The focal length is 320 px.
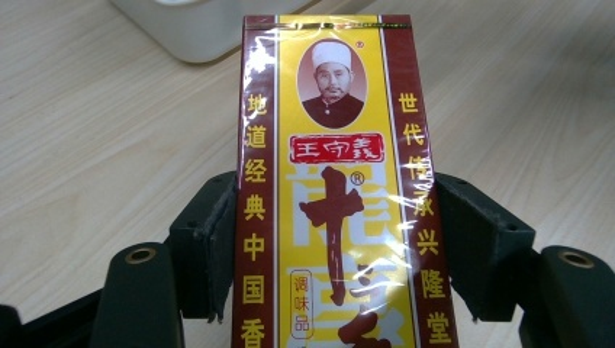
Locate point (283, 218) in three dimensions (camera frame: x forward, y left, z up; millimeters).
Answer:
(78, 6, -11)

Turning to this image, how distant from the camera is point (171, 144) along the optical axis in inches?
7.17

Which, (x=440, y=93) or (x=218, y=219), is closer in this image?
(x=218, y=219)

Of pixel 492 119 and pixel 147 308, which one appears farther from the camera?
pixel 492 119

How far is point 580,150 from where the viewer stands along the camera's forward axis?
0.613 feet

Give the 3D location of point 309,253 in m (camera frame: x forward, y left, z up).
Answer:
(0.075, 0.000, -0.019)

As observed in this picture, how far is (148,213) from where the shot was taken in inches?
6.35

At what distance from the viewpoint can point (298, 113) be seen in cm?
8.7

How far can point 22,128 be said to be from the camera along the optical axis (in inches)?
7.28

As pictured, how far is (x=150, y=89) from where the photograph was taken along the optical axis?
0.661 feet

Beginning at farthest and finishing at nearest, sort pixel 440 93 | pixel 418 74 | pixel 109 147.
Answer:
pixel 440 93
pixel 109 147
pixel 418 74

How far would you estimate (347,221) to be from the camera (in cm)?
7.8

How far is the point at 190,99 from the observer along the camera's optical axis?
198 millimetres

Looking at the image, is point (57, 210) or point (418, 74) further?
point (57, 210)

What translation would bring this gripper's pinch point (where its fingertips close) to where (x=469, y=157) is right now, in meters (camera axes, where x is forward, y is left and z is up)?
(0.069, -0.085, 0.017)

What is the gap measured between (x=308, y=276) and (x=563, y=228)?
0.529ft

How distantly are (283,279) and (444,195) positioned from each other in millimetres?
45

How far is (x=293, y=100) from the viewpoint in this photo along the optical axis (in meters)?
0.088

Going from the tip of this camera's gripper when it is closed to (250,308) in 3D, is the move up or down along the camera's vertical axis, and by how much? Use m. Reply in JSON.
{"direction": "down", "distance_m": 0.023}

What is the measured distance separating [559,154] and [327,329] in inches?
7.53

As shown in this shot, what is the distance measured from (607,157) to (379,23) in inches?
7.15

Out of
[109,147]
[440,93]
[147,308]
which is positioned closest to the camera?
[147,308]

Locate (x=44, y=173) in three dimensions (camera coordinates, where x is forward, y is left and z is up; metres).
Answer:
(0.171, 0.144, 0.001)

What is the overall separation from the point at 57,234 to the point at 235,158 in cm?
9.5

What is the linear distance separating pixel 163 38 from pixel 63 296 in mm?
153

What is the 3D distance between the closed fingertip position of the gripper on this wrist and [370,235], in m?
0.038

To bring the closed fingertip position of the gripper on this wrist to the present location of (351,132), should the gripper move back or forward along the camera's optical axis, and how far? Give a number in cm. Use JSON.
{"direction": "back", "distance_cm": 2.8}
